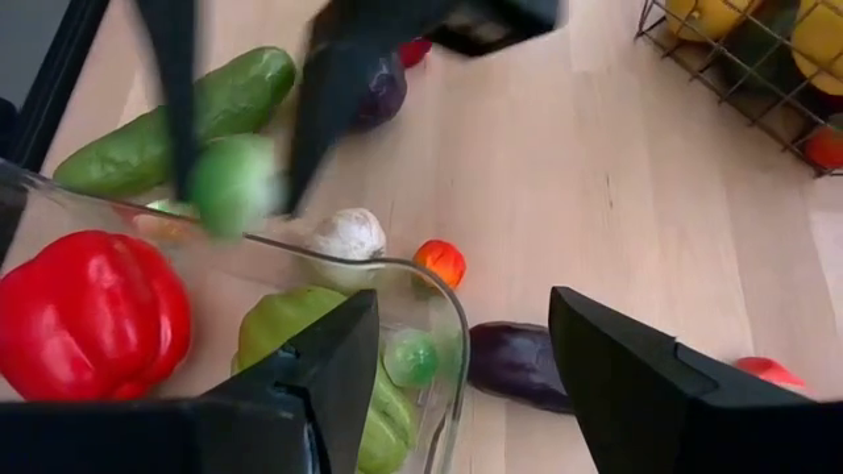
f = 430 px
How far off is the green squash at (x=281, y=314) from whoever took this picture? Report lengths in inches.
8
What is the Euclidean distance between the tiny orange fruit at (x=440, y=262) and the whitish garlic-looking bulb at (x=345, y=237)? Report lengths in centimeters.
5
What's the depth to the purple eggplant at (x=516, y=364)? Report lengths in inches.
8
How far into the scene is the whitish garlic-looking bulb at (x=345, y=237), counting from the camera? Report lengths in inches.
9
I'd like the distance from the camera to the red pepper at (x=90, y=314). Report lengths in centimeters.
20
